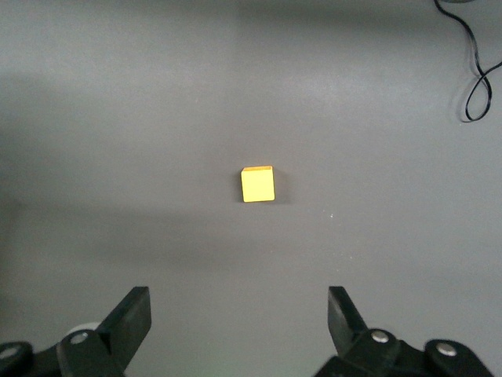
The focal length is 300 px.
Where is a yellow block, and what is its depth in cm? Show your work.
Location: (256, 177)
Opposite edges: (256, 166), (259, 201)
Apparent span = √((259 - 256)² + (201 - 166)²) = 35 px
Real span ≈ 5.6 cm
Depth = focal length · real span / apparent span = 300 · 5.6 / 35 = 48.0 cm
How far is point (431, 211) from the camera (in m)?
0.536
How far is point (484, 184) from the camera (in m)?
0.523
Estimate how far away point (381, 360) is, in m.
0.093
